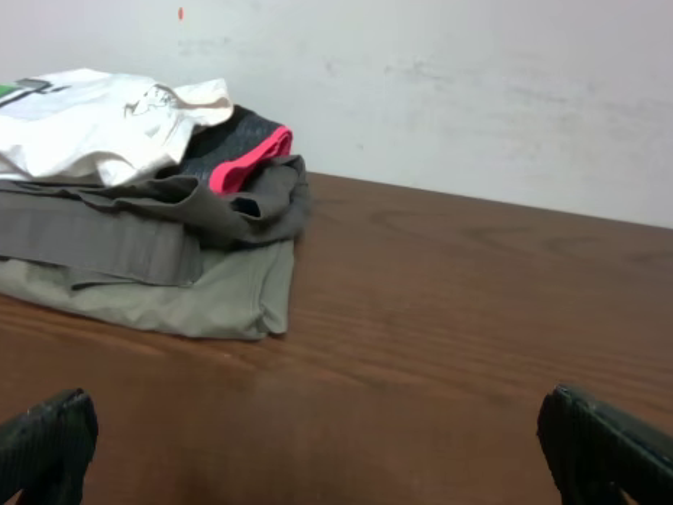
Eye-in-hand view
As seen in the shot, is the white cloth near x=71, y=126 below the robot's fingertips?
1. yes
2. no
2.
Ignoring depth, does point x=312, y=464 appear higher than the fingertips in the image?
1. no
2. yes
1.
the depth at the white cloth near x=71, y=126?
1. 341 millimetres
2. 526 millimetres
1.
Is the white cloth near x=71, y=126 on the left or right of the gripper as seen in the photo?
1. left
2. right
1.
